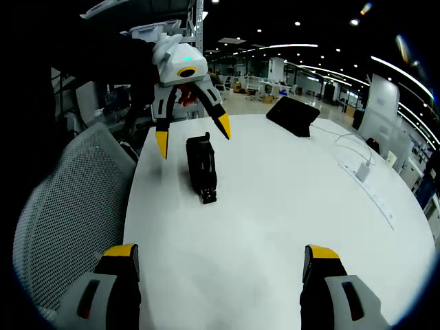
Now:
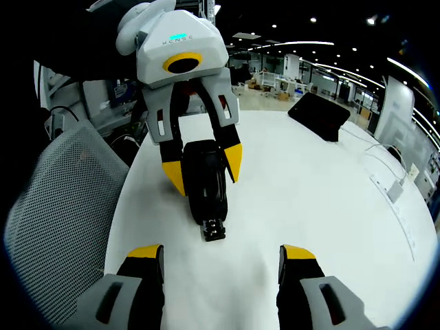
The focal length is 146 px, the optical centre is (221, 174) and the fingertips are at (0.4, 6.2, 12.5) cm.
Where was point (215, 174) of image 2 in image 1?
[208, 155]
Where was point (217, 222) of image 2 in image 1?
[210, 190]
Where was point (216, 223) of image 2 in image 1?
[210, 190]
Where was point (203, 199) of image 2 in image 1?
[201, 171]
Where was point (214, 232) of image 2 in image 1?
[209, 196]
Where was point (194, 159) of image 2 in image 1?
[194, 146]
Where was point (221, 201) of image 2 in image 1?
[212, 174]
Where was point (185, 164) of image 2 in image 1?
[189, 149]
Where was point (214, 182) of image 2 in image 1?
[208, 160]
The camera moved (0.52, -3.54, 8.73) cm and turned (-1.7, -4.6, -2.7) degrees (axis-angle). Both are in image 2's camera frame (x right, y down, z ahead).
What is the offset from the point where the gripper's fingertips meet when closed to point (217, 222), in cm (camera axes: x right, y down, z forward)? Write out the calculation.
Same point in image 1: (210, 190)
Lens distortion: small
Corrected for the turn = (210, 190) rotated by (1.7, 4.6, 2.7) degrees = (221, 185)
Shift in y = 185 − 222 = -37 px
Pixels from centre = 185 − 174 = 11 px
Depth = (focal length × move down − pixels from centre × move ahead) ÷ shift = (146 × (-3.54) − 11 × 8.73) ÷ (-37) = (-516.84 − 96.03) ÷ (-37) = -612.87 ÷ (-37) = 16.6 cm
Right of the camera ≈ -0.4 cm
Down from the camera ≈ 5.7 cm
From the fingertips = (right, down, depth) − fingertips = (-0.4, 5.7, 16.6) − (0.4, 6.2, 12.5) = (-0.8, -0.5, 4.1) cm
Between the fingers? no
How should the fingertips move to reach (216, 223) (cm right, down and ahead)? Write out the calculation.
Same point in image 1: (210, 190)
Lens distortion: small
Corrected for the turn = (210, 190) rotated by (1.7, 4.6, 2.7) degrees = (221, 185)
Shift in y = 185 − 223 = -38 px
Pixels from centre = 185 − 174 = 11 px
Depth = (focal length × move down − pixels from centre × move ahead) ÷ shift = (146 × (-3.54) − 11 × 8.73) ÷ (-38) = (-516.84 − 96.03) ÷ (-38) = -612.87 ÷ (-38) = 16.1 cm
Right of the camera ≈ -0.5 cm
Down from the camera ≈ 5.6 cm
From the fingertips = (right, down, depth) − fingertips = (-0.5, 5.6, 16.1) − (0.4, 6.2, 12.5) = (-0.9, -0.6, 3.6) cm
Between the fingers? no
